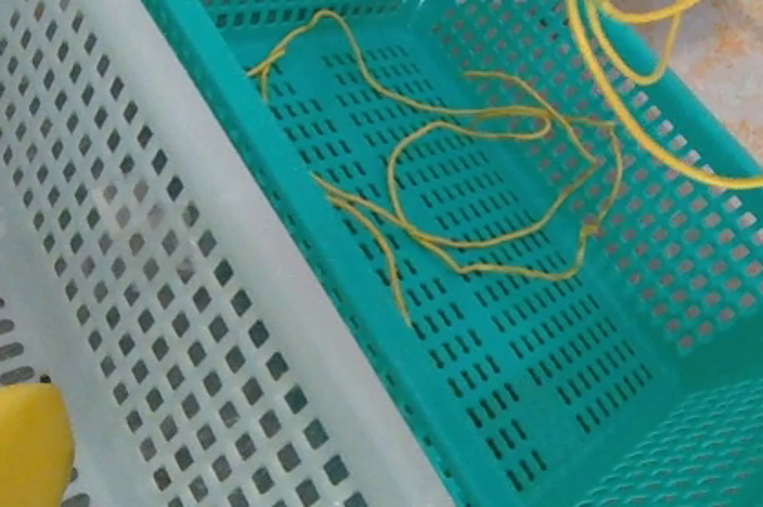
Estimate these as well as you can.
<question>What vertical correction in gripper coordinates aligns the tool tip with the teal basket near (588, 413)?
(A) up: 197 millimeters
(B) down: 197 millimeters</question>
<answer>(B) down: 197 millimeters</answer>
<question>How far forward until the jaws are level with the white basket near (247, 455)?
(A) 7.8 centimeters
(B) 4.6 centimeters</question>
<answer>(A) 7.8 centimeters</answer>
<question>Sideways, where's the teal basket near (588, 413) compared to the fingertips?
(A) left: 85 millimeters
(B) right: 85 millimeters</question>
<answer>(B) right: 85 millimeters</answer>
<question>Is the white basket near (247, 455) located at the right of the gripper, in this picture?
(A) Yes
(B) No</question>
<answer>(B) No</answer>
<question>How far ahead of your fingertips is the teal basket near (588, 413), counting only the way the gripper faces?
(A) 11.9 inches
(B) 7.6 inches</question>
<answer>(B) 7.6 inches</answer>
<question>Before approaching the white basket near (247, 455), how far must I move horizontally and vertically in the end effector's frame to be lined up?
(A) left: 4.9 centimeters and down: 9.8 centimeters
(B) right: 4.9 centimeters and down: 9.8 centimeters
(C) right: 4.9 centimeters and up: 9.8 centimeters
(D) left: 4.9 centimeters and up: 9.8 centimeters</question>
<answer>(A) left: 4.9 centimeters and down: 9.8 centimeters</answer>
